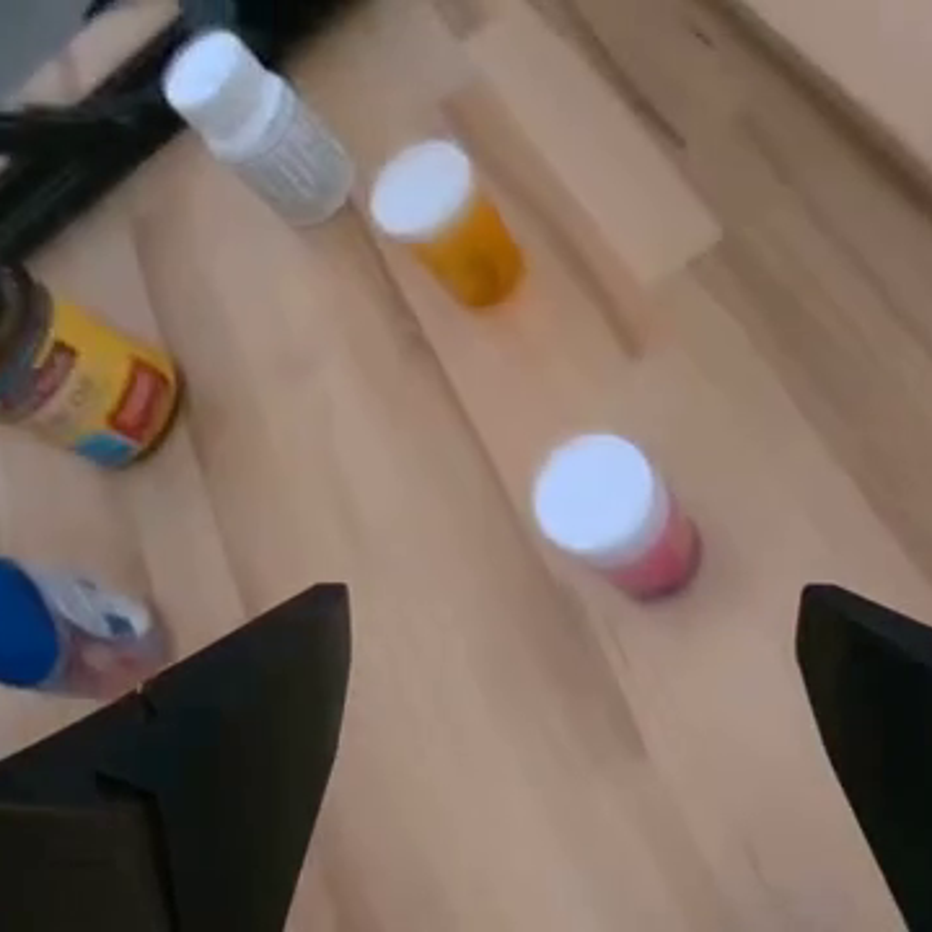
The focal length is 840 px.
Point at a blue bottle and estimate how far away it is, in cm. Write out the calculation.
Position in the image: (34, 630)
Edges: (29, 688), (57, 572)
Size in pixels = sqrt((57 - 29)^2 + (688 - 572)^2) = 119 px
True size ≈ 5.0 cm
Depth = focal length * true size / size in pixels = 840 * 5.0 / 119 = 35.3 cm
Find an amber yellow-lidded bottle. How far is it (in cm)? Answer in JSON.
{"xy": [6, 348], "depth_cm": 37.0}
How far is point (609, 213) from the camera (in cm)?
38.3
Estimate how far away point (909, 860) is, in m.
0.083
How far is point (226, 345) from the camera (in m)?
0.460
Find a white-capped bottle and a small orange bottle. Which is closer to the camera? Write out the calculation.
White-capped bottle: at (236, 102), depth ≈ 38.7 cm
Small orange bottle: at (433, 208), depth ≈ 33.6 cm
Comparison: 33.6 < 38.7
Closer: small orange bottle
